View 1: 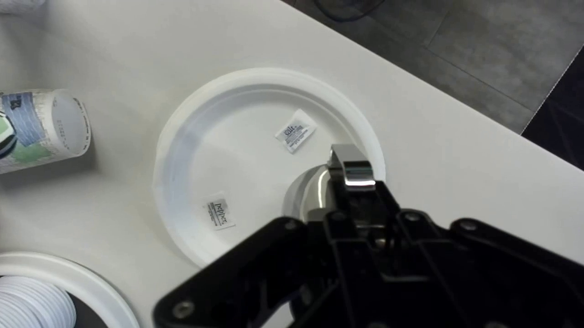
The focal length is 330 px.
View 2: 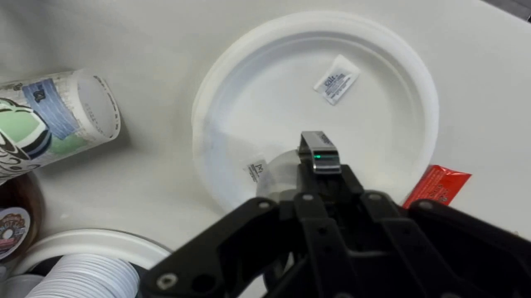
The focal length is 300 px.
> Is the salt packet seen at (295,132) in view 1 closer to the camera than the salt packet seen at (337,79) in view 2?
nope
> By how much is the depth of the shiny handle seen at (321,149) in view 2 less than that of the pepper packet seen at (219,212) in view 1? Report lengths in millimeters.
188 millimetres
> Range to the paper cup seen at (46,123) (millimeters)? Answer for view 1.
270 millimetres
